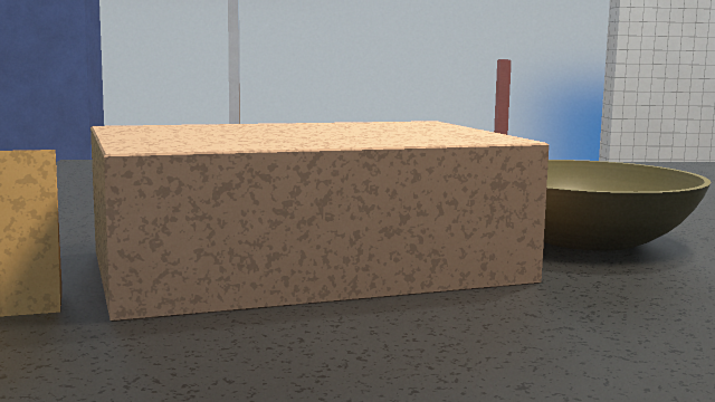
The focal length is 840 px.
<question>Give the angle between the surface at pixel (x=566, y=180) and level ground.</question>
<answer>61 deg</answer>
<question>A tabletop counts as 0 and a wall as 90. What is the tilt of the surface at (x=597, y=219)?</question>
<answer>56 deg</answer>
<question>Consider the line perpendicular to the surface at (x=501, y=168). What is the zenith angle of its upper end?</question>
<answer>90 deg</answer>
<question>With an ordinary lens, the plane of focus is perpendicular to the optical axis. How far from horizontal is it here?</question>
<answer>80 deg</answer>
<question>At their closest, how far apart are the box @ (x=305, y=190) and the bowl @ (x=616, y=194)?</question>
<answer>13 mm</answer>
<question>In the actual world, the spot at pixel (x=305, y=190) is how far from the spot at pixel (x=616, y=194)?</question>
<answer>158 mm</answer>
